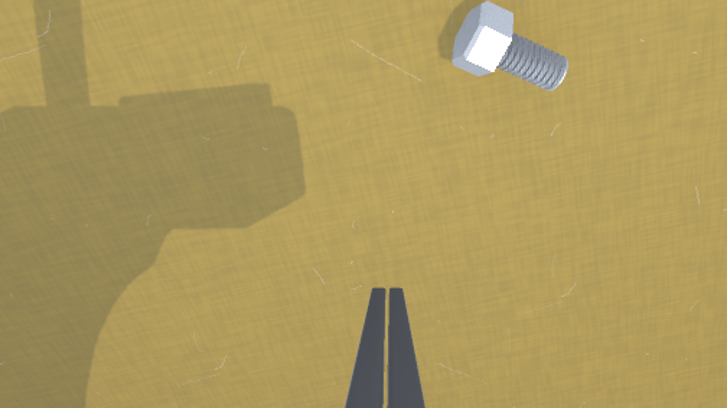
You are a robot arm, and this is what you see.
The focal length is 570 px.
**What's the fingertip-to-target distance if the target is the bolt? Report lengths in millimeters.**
123 millimeters

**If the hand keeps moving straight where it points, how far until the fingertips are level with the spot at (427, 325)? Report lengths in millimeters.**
112 millimeters

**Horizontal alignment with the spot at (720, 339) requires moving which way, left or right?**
right

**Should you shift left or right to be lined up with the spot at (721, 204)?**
right

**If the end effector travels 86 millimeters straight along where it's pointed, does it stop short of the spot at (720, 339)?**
yes

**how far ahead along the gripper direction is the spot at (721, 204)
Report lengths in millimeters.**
133 millimeters

